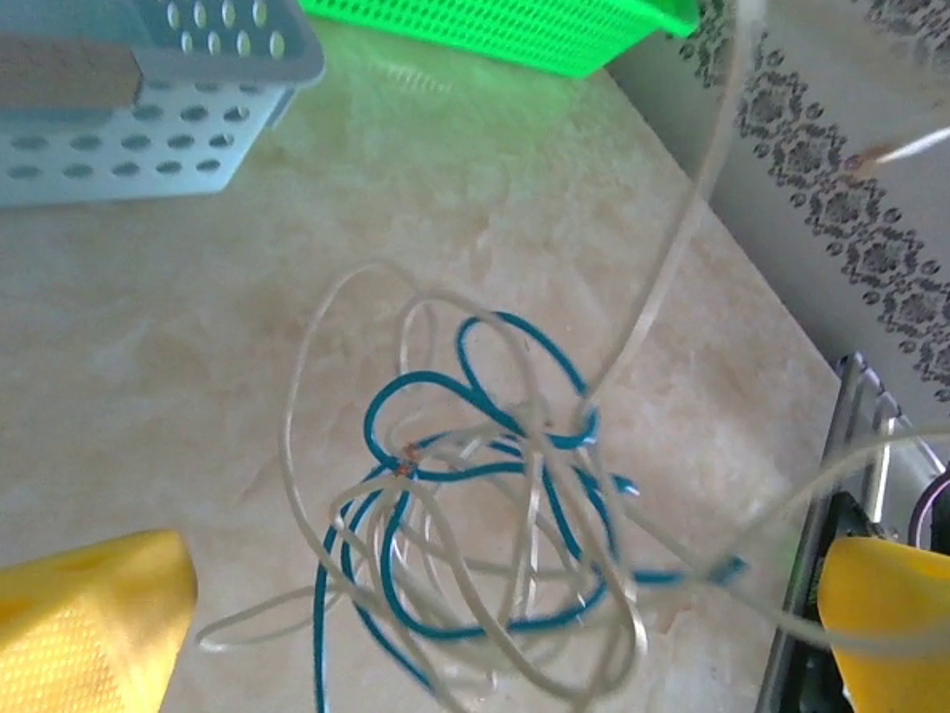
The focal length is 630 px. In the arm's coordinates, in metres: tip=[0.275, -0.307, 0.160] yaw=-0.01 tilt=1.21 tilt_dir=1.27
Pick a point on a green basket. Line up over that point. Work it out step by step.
Green basket: pixel (560, 11)
Where the gripper would land: (212, 683)
Offset right in the picture ≈ 0.085 m
Offset up in the picture ≈ 0.382 m
Picture right, in the arm's axes = (cos(yaw), sin(yaw)) = (cos(-0.01), sin(-0.01)) = (1.000, -0.010)
Picture up, in the arm's axes = (-sin(yaw), cos(yaw)) = (0.010, 1.000)
Move = offset right × picture right + offset up × picture up = 0.085 × (1.000, -0.010) + 0.382 × (0.010, 1.000) = (0.089, 0.381) m
New position = tip + move = (0.275, -0.307) + (0.089, 0.381) = (0.364, 0.074) m
Length of the move = √(0.089² + 0.381²) = 0.391 m
Already lined up (within 0.02 m)? 0.391 ≥ 0.02, so no
